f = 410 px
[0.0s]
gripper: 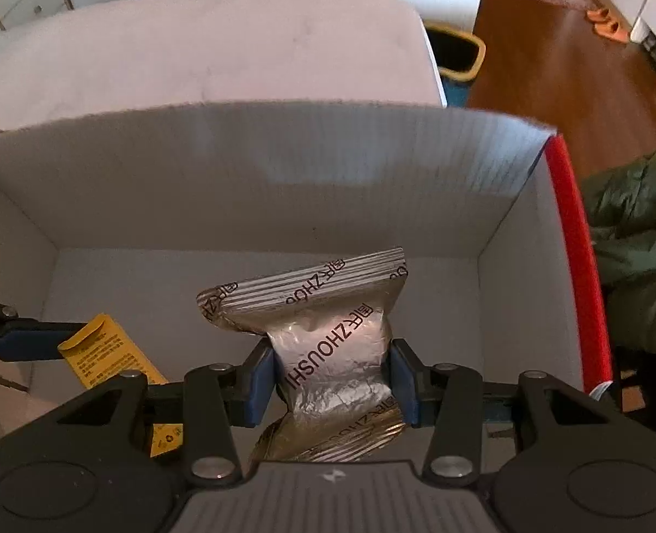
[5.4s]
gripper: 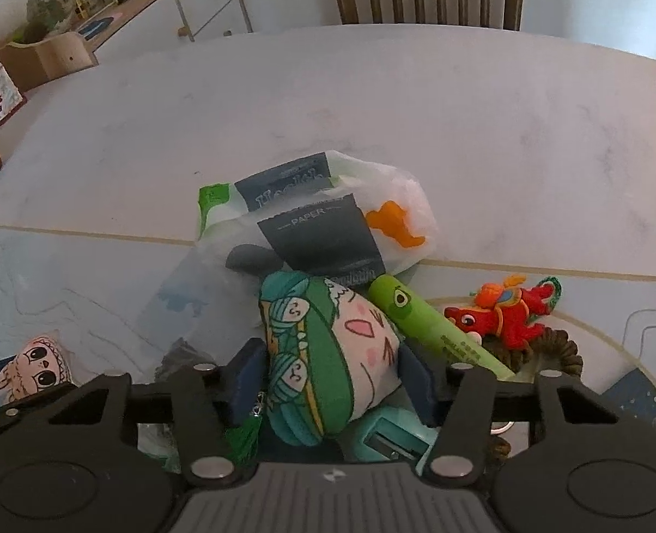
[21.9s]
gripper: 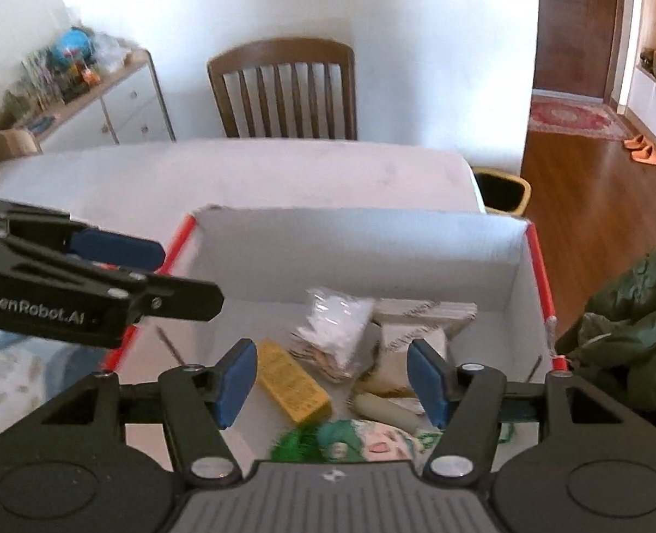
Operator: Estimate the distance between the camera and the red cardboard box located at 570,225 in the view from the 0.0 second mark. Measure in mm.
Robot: 120
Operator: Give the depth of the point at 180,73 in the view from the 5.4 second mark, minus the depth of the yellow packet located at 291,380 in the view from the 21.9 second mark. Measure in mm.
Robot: 108
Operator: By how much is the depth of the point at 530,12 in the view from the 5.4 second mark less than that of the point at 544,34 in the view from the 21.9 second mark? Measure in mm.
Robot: 1295
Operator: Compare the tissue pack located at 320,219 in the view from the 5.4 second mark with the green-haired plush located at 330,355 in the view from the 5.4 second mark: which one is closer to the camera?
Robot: green-haired plush
